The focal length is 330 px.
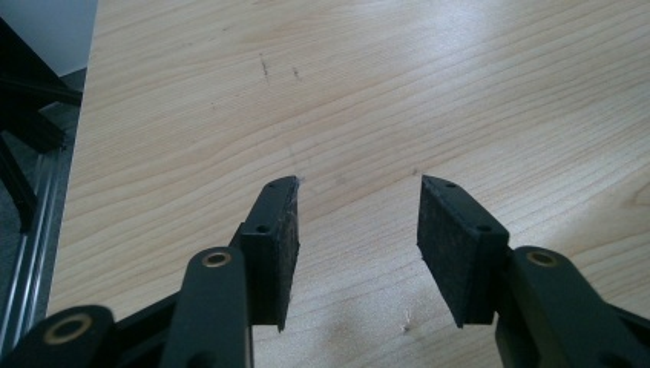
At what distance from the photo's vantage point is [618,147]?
0.531 feet

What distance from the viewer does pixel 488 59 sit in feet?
0.693

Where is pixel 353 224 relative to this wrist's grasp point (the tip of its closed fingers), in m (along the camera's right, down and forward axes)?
(0.004, 0.014, 0.053)

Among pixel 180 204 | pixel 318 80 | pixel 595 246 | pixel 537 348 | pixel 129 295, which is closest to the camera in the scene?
pixel 537 348

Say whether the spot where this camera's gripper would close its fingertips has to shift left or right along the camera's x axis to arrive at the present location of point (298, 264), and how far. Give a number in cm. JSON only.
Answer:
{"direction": "left", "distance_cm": 2.3}

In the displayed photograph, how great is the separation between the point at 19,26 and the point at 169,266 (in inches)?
56.92

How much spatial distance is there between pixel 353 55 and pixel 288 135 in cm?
8.1

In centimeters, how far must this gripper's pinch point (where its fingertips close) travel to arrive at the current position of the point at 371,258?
5.2

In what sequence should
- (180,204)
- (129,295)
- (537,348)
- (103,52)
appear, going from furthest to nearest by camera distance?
(103,52) > (180,204) > (129,295) > (537,348)

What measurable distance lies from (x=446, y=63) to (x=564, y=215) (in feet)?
0.387

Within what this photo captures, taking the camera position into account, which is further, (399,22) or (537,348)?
(399,22)

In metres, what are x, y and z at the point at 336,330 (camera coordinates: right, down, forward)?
(0.005, 0.062, 0.140)

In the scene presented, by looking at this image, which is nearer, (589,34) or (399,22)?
(589,34)

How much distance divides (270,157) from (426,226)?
117 mm

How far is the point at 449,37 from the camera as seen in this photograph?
0.751 ft

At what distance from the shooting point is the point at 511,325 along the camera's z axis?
0.068 m

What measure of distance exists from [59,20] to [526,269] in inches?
60.83

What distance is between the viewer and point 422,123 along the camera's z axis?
0.192 metres

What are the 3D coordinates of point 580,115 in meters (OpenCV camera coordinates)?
(0.137, -0.036, 0.176)

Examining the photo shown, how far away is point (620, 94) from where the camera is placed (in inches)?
7.06

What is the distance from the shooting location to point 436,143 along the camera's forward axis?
0.600ft

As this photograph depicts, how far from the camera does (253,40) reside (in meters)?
0.270

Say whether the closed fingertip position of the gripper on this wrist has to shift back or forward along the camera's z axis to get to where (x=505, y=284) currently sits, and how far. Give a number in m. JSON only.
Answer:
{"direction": "back", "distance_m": 0.041}

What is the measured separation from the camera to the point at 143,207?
0.639 feet

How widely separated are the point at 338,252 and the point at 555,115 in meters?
0.139

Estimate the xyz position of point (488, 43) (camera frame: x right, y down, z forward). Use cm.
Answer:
(10.9, -9.2, 21.9)

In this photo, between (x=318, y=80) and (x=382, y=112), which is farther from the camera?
(x=318, y=80)
